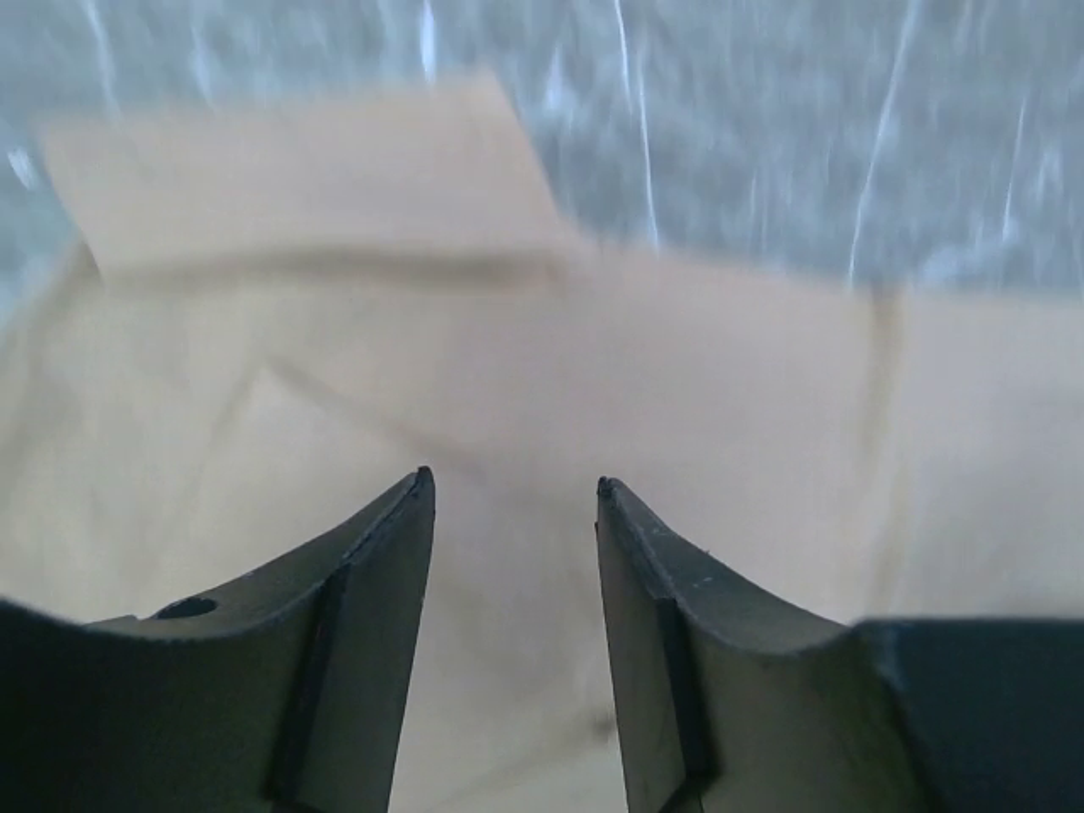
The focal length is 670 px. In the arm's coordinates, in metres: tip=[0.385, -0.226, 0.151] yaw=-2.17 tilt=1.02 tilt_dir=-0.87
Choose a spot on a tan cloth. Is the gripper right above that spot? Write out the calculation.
Tan cloth: at (322, 297)
Going straight down, the gripper lands at: (394, 476)
Error right in the picture ≈ -0.032 m
Error up in the picture ≈ 0.071 m
Picture right, in the arm's axes = (cos(yaw), sin(yaw)) = (cos(-2.17), sin(-2.17)) = (-0.564, -0.826)
Picture up, in the arm's axes = (-sin(yaw), cos(yaw)) = (0.826, -0.564)
Move = error right · picture right + error up · picture up = -0.032 · (-0.564, -0.826) + 0.071 · (0.826, -0.564) = (0.077, -0.014) m
Goal = tip + move = (0.385, -0.226) + (0.077, -0.014) = (0.462, -0.240) m
Distance to move = √(0.077² + (-0.014)²) = 0.078 m
Lined up (within 0.02 m)? 0.078 ≥ 0.02, so no
